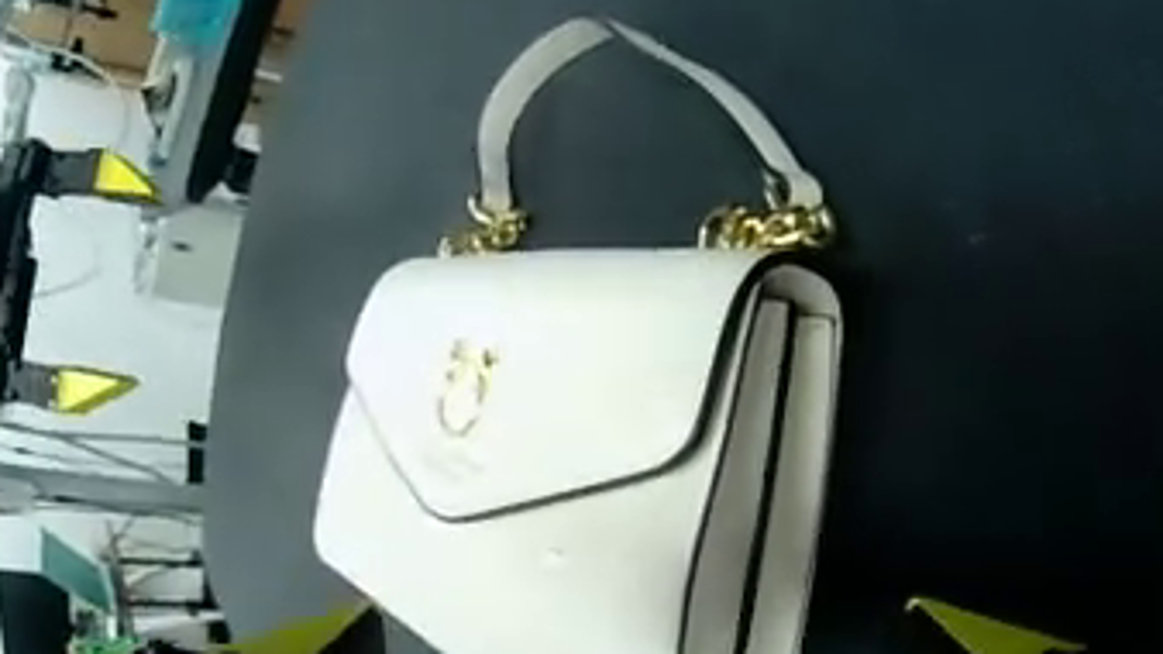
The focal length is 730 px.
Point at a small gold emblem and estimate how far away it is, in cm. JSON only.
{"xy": [469, 380], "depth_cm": 22.2}
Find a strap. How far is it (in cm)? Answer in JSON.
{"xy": [552, 53], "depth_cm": 30.9}
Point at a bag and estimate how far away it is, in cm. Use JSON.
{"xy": [583, 435], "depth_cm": 18.1}
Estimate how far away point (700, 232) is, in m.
0.236
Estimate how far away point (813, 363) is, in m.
0.184
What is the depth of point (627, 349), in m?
0.177
